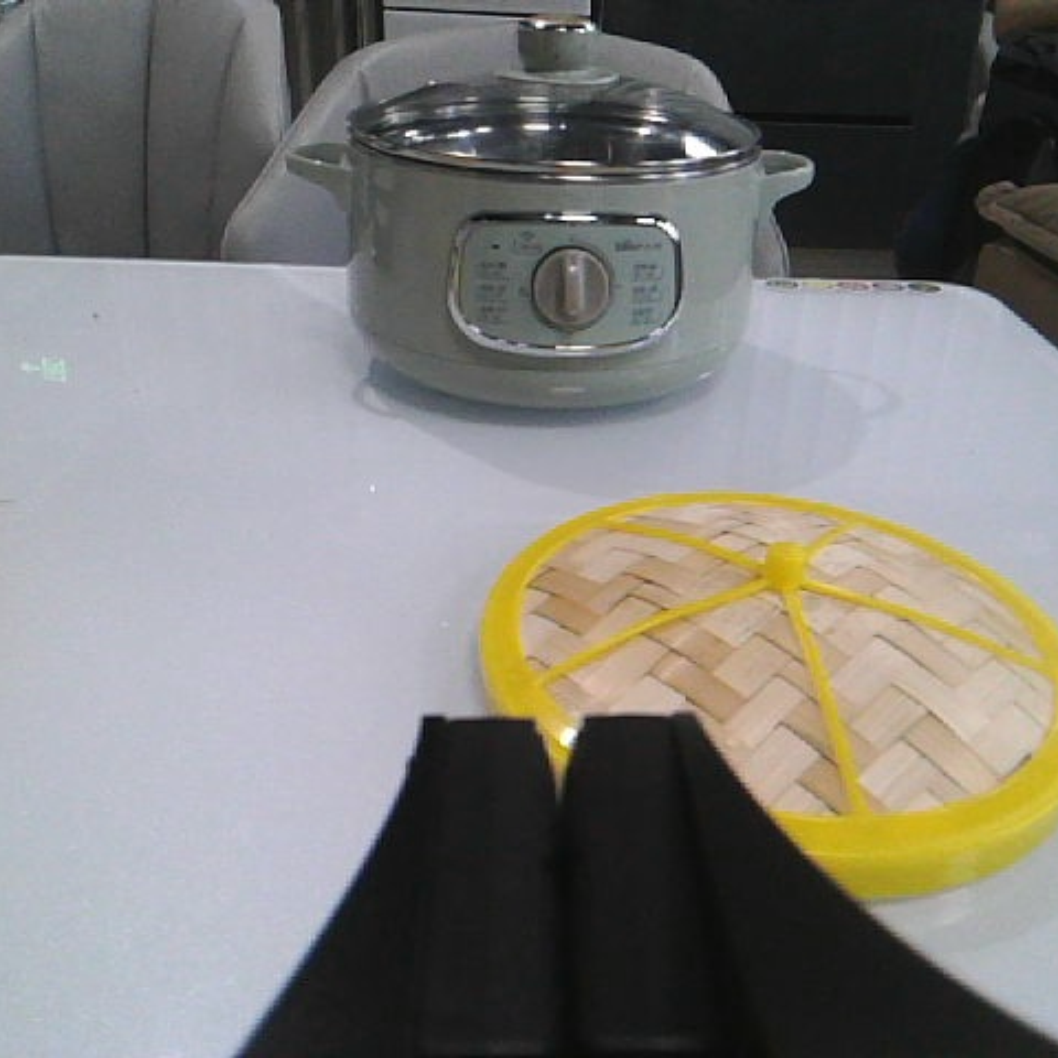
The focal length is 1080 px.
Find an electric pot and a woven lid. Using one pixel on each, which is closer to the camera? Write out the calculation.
Electric pot: at (552, 214), depth ≈ 54.3 cm
Woven lid: at (887, 693), depth ≈ 35.8 cm
Depths: 35.8 < 54.3
Answer: woven lid
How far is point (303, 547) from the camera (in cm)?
48.7
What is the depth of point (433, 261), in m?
0.566
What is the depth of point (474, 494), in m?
0.537
